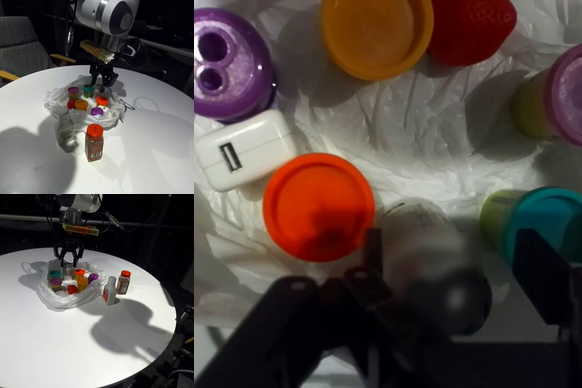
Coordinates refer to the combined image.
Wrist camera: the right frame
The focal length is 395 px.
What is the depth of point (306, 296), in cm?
11.0
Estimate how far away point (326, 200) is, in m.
0.185
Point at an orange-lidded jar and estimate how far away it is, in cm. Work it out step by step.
Pixel: (377, 33)
Endpoints: (322, 40), (430, 40)
Size in pixels = 430 - 322 = 108 px
Physical size ~ 4.8 cm
Distance from the camera = focal length * physical size / size in pixels = 395 * 4.8 / 108 = 17.6 cm
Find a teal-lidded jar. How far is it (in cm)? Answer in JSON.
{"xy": [558, 210], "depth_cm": 20.0}
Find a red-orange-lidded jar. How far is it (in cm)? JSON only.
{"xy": [317, 207], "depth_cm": 18.5}
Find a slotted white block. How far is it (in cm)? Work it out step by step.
Pixel: (251, 150)
Endpoints: (201, 168), (291, 133)
Size in pixels = sqrt((291 - 201)**2 + (168 - 133)**2) = 97 px
Physical size ~ 4.4 cm
Distance from the camera = focal length * physical size / size in pixels = 395 * 4.4 / 97 = 17.9 cm
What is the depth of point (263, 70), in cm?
17.0
